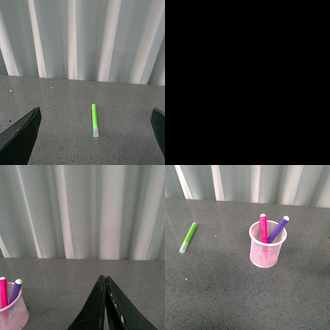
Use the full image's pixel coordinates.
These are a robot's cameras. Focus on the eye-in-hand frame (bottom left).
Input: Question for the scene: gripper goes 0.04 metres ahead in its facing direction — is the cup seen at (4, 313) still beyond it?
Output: yes
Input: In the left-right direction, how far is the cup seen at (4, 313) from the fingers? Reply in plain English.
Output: Centering the tool tip on the cup seen at (4, 313) calls for a sideways translation of 190 millimetres left.
